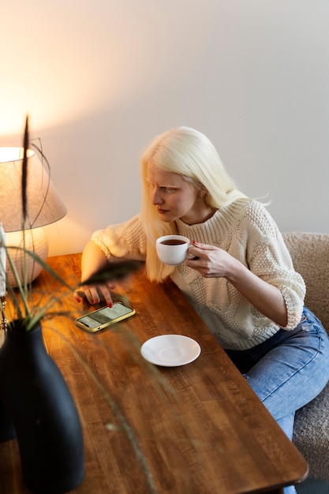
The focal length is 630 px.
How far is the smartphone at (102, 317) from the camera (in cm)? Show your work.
Edge pixels: (80, 328), (129, 307)
Actual span across the view ≈ 14.7 cm
Span in the image = √((129 - 80)² + (328 - 307)²) = 53 px
Depth = focal length × actual span / span in the image = 630 × 14.7 / 53 = 174.7 cm
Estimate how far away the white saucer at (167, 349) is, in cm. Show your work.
Edge pixels: (140, 351), (201, 351)
Actual span across the view ≈ 15.0 cm
Span in the image = 201 - 140 = 61 px
Depth = focal length × actual span / span in the image = 630 × 15.0 / 61 = 154.9 cm
